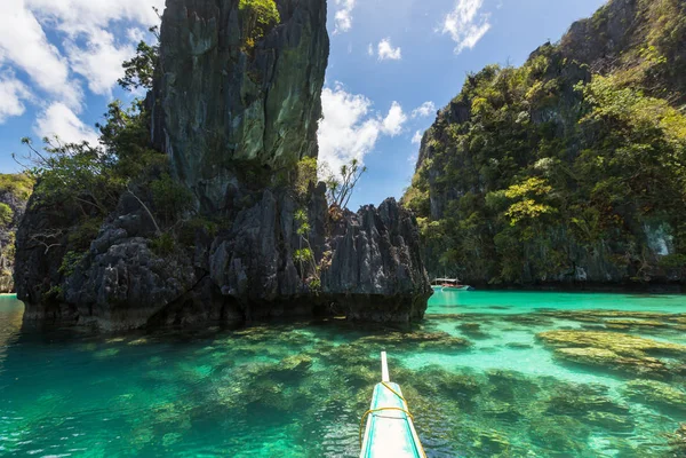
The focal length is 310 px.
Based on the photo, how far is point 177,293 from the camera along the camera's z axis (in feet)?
57.0

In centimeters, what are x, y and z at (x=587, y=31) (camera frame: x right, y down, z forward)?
(3411, -2756, 4278)

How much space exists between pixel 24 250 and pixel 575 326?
1358 inches

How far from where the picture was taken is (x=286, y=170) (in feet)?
87.3

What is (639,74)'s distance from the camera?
32.9 m

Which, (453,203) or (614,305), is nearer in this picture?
(614,305)

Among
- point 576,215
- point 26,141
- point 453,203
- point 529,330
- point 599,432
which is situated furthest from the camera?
point 453,203

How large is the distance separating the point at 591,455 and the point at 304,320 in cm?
1627

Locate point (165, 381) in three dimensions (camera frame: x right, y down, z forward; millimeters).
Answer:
(-5286, 4538, 9102)

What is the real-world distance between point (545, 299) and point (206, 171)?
3183cm

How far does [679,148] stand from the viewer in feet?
84.9

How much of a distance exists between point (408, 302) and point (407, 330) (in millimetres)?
1823

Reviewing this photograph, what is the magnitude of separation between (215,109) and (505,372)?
77.2 feet

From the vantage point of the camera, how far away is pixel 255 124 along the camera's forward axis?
22.4 meters

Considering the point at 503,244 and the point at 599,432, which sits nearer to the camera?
the point at 599,432

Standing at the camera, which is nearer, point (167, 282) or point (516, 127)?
point (167, 282)

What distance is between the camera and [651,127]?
1087 inches

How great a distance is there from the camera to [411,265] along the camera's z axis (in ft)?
54.5

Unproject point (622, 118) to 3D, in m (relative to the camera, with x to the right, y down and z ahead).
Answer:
(27.50, -10.85, 30.11)

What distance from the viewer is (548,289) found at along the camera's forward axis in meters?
37.0

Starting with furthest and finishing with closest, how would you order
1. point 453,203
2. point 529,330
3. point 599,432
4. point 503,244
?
point 453,203 > point 503,244 > point 529,330 > point 599,432

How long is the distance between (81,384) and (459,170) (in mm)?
49538

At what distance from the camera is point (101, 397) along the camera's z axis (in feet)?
26.7
